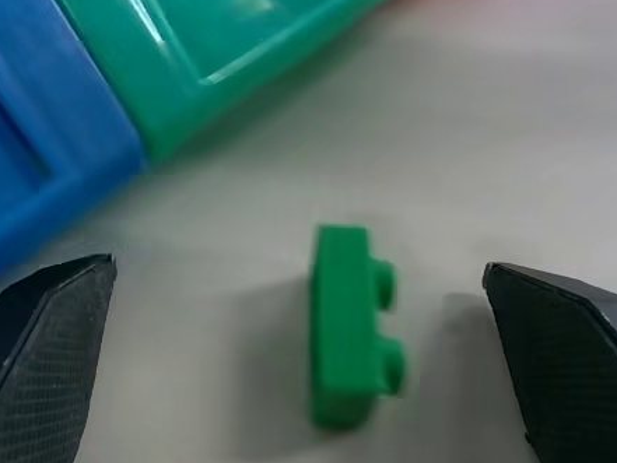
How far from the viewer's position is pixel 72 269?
0.269ft

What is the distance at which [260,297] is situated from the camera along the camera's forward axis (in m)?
0.107

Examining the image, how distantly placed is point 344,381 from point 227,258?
0.041 meters

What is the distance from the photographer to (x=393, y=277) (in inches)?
4.02

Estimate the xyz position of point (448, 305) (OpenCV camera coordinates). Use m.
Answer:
(0.027, 0.014, 0.108)

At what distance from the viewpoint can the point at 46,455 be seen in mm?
65

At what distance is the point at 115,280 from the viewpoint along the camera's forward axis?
105mm

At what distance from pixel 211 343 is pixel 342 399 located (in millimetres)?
29

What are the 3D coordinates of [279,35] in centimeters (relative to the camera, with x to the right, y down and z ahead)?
(-0.6, -3.8, 10.9)

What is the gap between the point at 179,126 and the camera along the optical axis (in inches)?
3.76

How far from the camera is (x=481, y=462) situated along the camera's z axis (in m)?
0.089

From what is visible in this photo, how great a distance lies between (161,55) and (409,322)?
0.214ft

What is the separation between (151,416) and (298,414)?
0.082 feet

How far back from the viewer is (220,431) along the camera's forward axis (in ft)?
0.297

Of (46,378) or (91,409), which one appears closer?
(46,378)

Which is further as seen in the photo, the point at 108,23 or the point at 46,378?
the point at 108,23

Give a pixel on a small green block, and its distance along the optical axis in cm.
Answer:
(354, 328), 8.9 cm
